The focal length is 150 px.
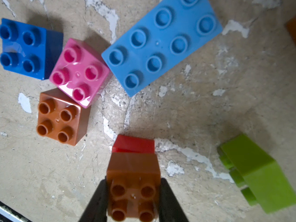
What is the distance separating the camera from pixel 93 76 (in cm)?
9.0

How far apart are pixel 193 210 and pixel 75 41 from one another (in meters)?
0.164

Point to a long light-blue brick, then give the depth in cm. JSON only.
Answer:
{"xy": [161, 36], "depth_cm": 8.4}

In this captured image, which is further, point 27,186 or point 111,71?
point 27,186

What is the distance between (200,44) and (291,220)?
0.532ft

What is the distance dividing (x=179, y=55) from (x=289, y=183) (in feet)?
0.302

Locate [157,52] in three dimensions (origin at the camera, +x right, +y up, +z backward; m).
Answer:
(0.005, 0.032, -0.086)

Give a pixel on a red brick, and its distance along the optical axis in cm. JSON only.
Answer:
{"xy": [133, 143], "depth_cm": 11.7}

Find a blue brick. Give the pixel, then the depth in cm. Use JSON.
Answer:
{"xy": [28, 47], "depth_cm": 8.6}

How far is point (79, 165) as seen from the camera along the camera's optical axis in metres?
0.137

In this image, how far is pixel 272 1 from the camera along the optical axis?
95 mm

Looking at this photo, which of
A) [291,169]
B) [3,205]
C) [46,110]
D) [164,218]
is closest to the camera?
[164,218]

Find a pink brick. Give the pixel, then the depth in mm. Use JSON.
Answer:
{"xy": [80, 72], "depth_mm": 91}

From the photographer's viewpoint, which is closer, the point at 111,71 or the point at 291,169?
the point at 111,71

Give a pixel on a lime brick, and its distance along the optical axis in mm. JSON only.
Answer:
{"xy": [258, 173], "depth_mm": 94}

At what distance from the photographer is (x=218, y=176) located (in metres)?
0.134

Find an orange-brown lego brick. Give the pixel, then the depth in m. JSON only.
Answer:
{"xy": [133, 177], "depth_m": 0.086}

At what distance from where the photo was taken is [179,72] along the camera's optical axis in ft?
0.356

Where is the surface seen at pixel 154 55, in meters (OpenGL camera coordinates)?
(0.003, 0.031, -0.087)

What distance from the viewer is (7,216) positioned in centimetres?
16.1

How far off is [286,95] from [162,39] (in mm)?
94

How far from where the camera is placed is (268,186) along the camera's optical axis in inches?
3.80

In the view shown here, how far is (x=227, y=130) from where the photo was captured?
12.1 cm
